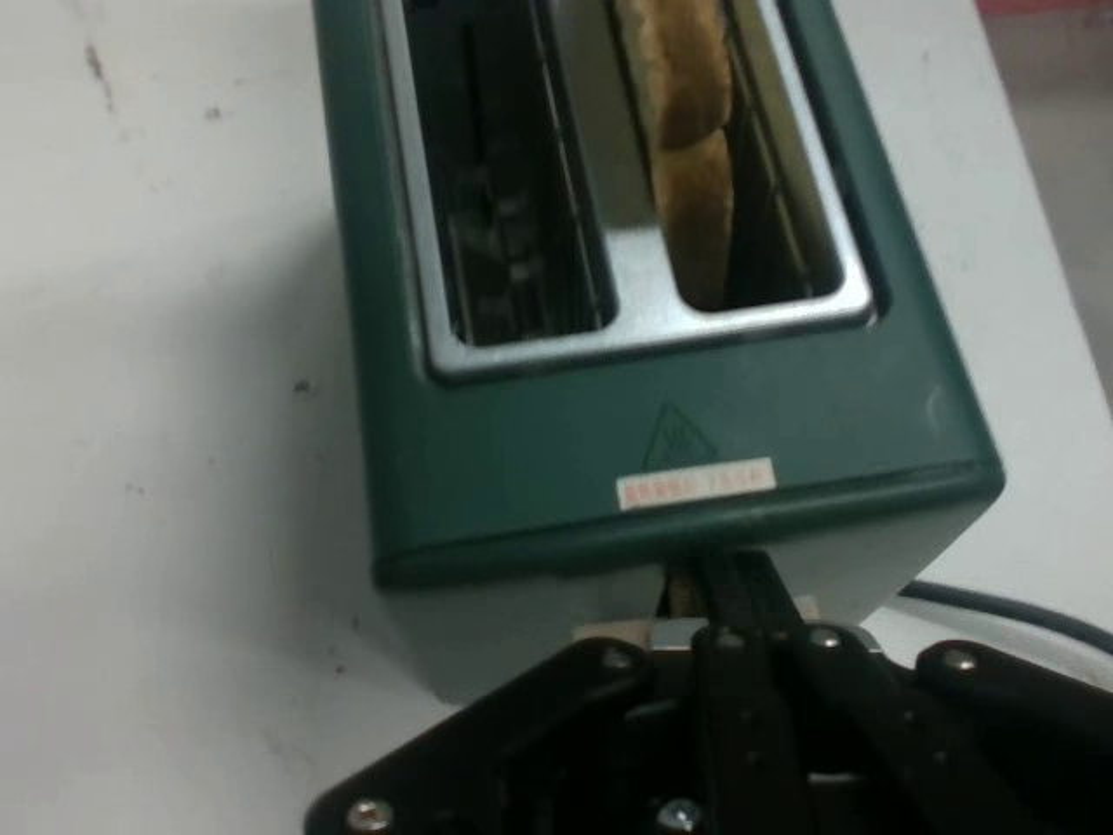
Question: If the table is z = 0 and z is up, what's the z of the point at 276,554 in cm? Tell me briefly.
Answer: The point at 276,554 is 0.0 centimetres above the table.

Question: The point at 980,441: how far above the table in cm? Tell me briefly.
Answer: Relative to the table, the height of the point at 980,441 is 15.6 centimetres.

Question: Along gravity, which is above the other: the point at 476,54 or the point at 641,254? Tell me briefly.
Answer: The one that's higher is the point at 641,254.

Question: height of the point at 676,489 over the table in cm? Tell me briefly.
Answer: Relative to the table, the height of the point at 676,489 is 15.8 centimetres.

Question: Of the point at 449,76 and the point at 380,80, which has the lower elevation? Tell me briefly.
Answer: Of the point at 449,76 and the point at 380,80, the point at 449,76 is lower.

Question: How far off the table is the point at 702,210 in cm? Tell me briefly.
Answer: The point at 702,210 is 16.1 centimetres above the table.

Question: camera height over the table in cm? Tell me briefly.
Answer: The camera is 34.7 centimetres above the table.

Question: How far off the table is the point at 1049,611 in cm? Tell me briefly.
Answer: Measured up from the table, the point at 1049,611 is at 0.0 centimetres.

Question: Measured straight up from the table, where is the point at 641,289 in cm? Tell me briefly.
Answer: The point at 641,289 is 15.9 centimetres above the table.

